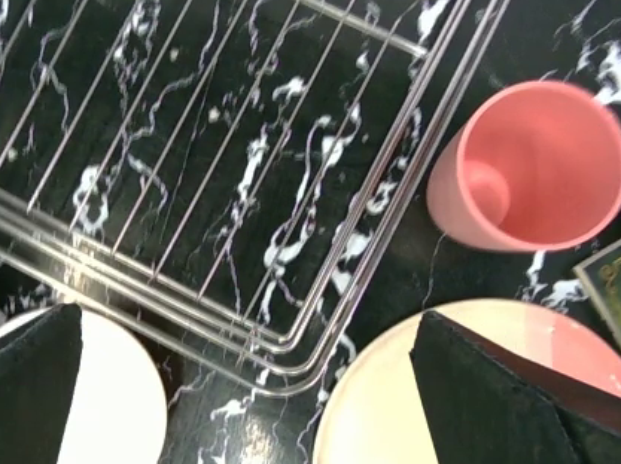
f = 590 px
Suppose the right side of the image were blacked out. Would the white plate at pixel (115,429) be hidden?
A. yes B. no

B

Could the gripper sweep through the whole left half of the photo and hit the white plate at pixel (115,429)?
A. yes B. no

A

